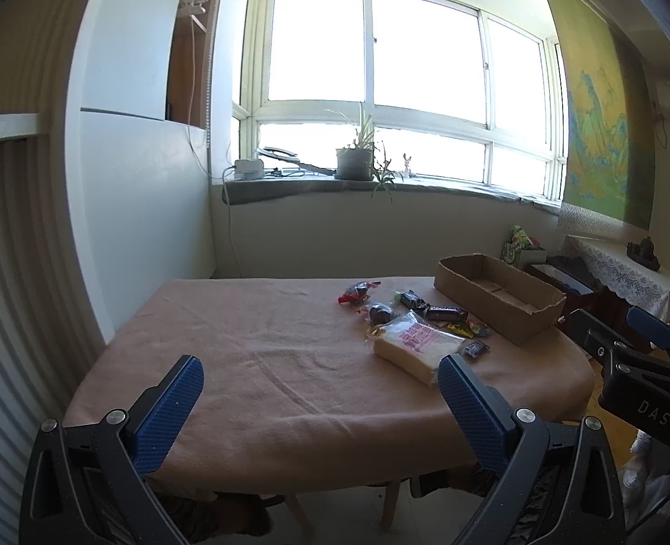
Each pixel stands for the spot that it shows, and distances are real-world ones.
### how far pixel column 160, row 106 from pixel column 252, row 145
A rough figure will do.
about 43 in

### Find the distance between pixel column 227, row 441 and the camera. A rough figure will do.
about 9 in

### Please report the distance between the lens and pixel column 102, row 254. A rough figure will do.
about 14 in

